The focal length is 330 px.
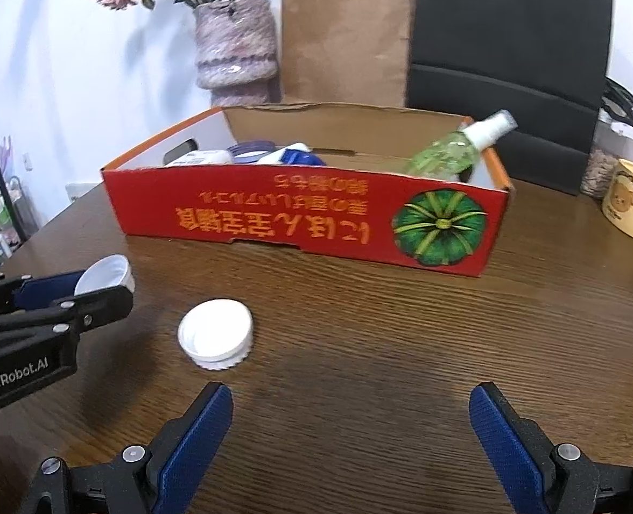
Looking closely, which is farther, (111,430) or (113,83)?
(113,83)

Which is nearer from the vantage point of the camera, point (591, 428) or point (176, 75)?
point (591, 428)

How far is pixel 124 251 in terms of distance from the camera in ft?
0.867

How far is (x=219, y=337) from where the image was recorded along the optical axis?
0.162 metres

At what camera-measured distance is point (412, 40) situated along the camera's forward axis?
328 millimetres

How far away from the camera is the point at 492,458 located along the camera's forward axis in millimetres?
76

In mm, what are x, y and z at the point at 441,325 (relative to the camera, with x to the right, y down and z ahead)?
(73, 39, 180)

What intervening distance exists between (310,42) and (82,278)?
0.436 metres

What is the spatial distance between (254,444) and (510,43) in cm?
45.0

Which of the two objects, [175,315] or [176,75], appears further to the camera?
[176,75]

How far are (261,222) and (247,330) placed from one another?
0.092 m

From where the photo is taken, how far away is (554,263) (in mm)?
223

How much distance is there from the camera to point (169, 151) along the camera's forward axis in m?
0.325

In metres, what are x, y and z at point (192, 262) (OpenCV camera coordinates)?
(-0.095, 0.002, 0.242)

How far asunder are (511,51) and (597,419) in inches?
15.20

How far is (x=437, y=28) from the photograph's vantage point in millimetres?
307

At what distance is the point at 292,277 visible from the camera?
0.222 meters
